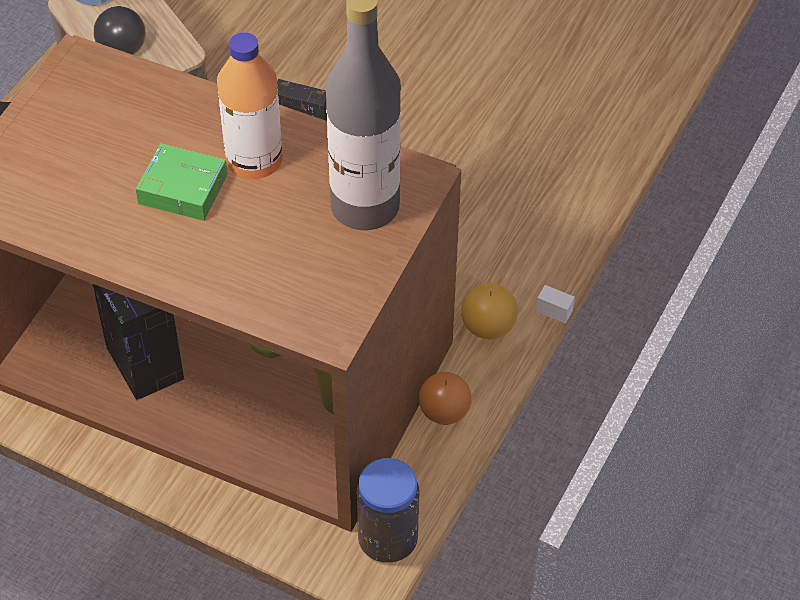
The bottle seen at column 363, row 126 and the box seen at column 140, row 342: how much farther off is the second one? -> Just about 0.29 m.
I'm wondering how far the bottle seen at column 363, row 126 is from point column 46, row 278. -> Around 0.62 m.
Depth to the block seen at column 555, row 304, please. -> Roughly 2.22 m.
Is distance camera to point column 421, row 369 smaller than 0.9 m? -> no
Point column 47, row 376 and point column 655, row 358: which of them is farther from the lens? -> Point column 47, row 376, by depth.
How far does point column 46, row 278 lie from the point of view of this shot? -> The camera is 2.21 m from point column 46, row 278.
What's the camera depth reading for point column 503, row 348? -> Close to 2.21 m.
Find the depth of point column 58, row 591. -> That's 2.80 m.
